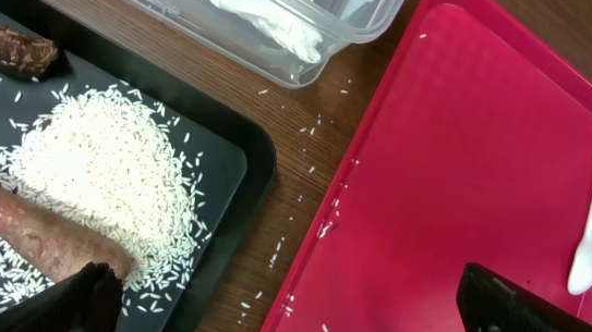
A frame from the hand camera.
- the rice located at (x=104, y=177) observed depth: 21.7 centimetres
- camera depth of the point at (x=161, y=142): 23.0 centimetres
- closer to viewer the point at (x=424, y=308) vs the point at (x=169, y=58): The point at (x=169, y=58)
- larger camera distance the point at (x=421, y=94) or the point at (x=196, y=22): The point at (x=421, y=94)
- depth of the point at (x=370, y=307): 27.2 centimetres
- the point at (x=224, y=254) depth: 22.5 centimetres
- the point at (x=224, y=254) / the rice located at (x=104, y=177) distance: 8.9 centimetres
